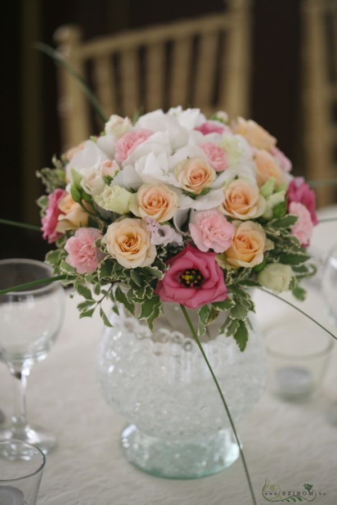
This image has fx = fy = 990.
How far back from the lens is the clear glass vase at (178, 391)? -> 0.973 metres.
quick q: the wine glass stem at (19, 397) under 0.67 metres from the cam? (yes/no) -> No.
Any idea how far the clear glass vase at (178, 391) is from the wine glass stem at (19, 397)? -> 0.174 metres.
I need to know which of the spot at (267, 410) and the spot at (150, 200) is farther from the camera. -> The spot at (267, 410).
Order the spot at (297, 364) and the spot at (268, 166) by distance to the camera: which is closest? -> The spot at (268, 166).
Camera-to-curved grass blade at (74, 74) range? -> 1.037 metres.
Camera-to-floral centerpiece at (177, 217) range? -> 0.921 metres.
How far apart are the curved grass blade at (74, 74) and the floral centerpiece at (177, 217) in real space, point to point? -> 0.220 metres.
